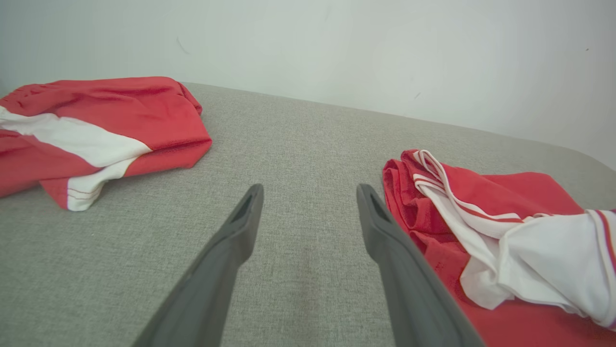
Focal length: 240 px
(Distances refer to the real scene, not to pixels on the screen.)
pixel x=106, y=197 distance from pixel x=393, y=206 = 23.8 cm.
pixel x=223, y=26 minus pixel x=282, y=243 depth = 32.0 cm.
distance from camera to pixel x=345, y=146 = 28.3 cm.
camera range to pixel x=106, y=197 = 18.1 cm.
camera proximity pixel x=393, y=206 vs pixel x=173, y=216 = Pixel x=173, y=216.
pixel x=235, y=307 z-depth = 14.1 cm.
